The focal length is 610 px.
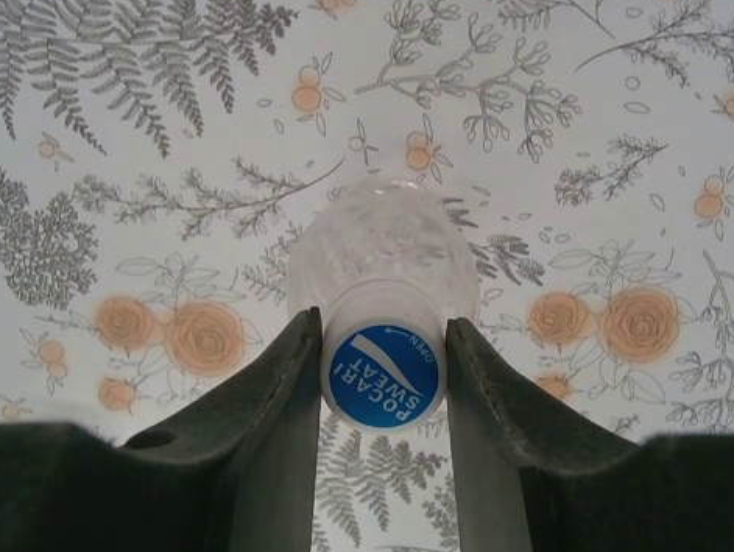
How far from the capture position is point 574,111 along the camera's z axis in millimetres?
273

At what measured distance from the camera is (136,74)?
0.280 metres

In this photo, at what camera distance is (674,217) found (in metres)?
0.283

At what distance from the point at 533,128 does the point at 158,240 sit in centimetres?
18.6

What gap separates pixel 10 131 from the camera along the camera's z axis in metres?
0.290

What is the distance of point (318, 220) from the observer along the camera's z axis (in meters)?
0.291

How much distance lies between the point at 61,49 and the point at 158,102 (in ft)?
0.160

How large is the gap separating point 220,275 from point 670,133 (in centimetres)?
22.3

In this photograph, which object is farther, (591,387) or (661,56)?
(591,387)

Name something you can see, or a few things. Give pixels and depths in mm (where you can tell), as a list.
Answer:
- unlabelled bottle (384,244)
- blue cap (384,373): 104 mm

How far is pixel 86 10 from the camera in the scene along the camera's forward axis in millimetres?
274

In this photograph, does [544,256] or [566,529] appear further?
[544,256]

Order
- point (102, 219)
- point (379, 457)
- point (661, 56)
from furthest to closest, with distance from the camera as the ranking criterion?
point (102, 219)
point (661, 56)
point (379, 457)

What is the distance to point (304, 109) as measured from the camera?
0.919 ft

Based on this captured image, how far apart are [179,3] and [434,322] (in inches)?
8.28

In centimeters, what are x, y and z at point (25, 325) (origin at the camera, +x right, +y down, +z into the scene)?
(-17.2, 2.4, 31.6)

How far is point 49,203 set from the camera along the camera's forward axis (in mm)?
298

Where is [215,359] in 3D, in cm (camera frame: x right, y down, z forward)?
(-7.6, 4.2, 31.5)
